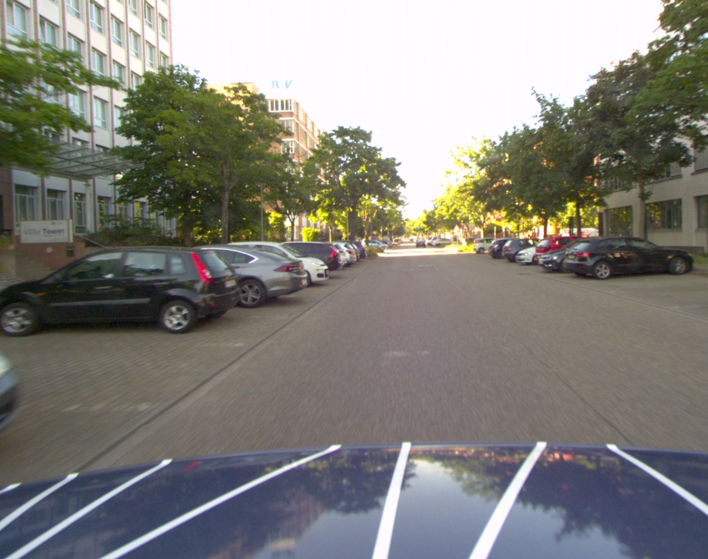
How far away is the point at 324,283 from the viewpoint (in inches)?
543

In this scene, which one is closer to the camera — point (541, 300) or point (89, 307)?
point (89, 307)

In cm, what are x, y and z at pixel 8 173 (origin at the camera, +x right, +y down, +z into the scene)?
(-892, -284, 1163)

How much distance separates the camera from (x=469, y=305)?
9.42m

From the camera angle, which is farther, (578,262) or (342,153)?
(342,153)

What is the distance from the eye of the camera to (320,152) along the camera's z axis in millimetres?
34886

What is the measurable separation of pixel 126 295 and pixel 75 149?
1476cm

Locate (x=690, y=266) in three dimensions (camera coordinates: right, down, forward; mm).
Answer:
(11399, -404, 12067)

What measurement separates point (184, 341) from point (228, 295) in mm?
1056

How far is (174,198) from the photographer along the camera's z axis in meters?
25.7

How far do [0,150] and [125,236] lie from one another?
1360cm

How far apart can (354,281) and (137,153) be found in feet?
50.4

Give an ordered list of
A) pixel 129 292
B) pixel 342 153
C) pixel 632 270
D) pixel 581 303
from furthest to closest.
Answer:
pixel 342 153 > pixel 632 270 > pixel 581 303 > pixel 129 292

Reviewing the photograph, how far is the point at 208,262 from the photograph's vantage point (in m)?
7.76

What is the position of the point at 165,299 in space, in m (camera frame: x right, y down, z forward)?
(-3.02, 0.30, 7.15)

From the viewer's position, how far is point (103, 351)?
22.7ft

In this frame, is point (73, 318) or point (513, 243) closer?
point (73, 318)

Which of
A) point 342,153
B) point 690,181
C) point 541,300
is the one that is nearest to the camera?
point 541,300

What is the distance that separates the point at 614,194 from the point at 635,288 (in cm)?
2547

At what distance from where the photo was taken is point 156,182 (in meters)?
23.4

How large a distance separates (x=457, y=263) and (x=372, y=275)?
7275 millimetres

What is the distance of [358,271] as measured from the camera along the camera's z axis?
21255 millimetres

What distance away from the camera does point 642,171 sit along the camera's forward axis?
22.1m
